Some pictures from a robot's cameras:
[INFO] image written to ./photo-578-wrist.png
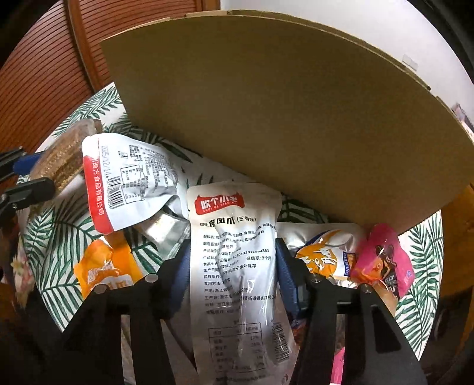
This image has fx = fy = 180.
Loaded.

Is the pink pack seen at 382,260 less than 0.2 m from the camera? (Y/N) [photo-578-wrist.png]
Y

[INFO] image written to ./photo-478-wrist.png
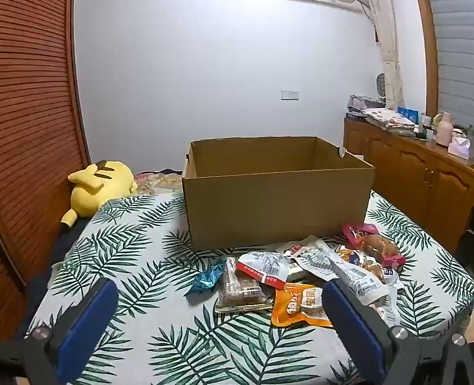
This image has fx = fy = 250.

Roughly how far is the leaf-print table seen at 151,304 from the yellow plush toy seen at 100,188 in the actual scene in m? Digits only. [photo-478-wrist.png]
0.818

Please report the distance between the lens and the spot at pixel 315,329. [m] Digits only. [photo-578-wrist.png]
0.047

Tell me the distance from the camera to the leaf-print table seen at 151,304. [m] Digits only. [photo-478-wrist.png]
0.266

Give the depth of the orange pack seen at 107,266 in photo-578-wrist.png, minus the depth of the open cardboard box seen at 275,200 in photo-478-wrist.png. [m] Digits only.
-0.245

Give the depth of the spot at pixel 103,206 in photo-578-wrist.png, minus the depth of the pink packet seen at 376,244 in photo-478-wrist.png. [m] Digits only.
-0.210

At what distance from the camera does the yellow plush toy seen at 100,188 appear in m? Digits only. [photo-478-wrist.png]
0.916

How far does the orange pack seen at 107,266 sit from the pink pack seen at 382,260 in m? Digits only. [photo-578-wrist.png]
0.196

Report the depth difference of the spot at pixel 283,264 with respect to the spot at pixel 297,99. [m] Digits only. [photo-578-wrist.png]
0.021

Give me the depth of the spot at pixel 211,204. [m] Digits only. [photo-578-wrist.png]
0.127

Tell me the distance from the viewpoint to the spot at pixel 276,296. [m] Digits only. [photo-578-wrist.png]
0.093

